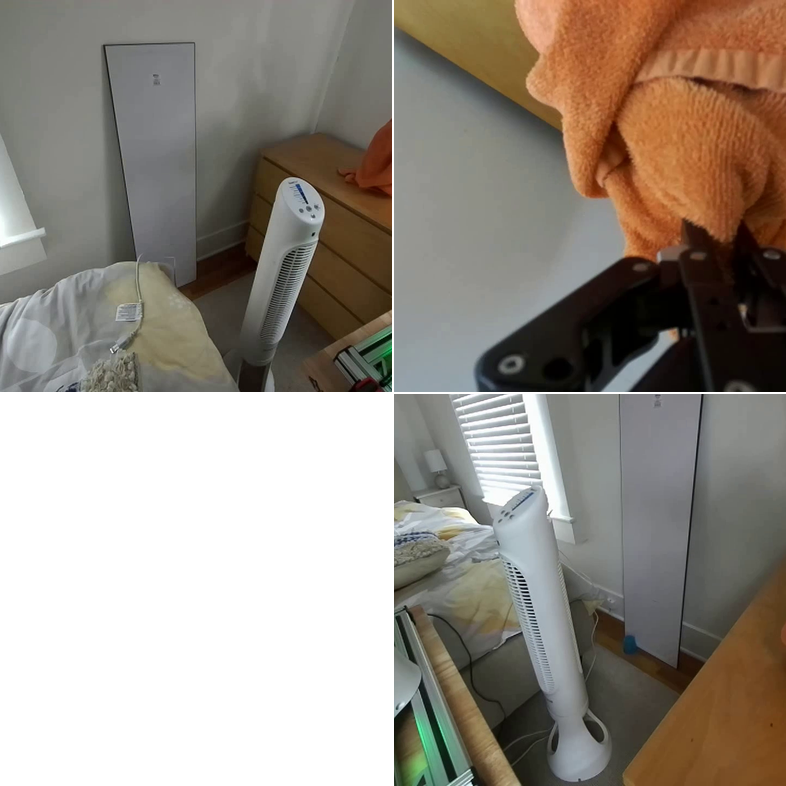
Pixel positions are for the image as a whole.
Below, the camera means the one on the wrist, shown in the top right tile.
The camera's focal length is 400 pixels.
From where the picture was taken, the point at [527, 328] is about 9.7 cm away.
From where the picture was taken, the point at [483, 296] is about 49.2 cm away.
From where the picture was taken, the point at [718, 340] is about 8.0 cm away.
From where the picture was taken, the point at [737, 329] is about 8.4 cm away.
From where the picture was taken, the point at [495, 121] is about 53.2 cm away.
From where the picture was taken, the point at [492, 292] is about 49.5 cm away.
